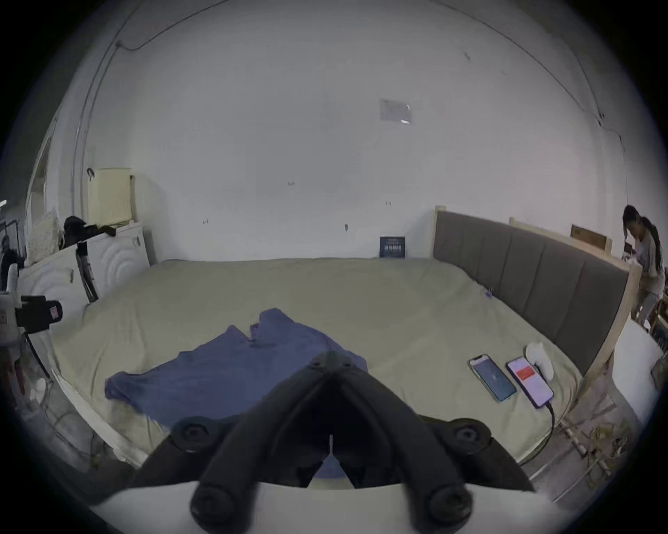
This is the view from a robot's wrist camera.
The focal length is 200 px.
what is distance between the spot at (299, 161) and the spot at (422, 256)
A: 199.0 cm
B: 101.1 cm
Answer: B
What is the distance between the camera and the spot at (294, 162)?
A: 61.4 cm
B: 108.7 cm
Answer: B
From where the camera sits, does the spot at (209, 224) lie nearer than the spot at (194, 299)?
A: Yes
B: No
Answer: B
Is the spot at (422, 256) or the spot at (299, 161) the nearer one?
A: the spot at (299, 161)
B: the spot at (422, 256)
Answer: A
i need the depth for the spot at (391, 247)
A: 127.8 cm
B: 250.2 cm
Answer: A
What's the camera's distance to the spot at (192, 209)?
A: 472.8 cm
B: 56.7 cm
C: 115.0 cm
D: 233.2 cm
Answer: C
